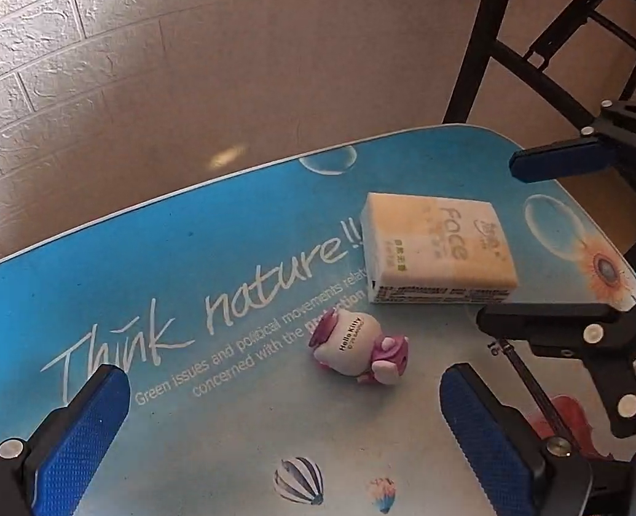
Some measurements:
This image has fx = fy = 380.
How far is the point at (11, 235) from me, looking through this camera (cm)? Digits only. 49.7
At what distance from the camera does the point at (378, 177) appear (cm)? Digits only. 20.2
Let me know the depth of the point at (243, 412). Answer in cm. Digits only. 12.5
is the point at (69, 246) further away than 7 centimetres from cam yep
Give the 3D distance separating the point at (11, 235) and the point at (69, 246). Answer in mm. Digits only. 527
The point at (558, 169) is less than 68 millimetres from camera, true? nope
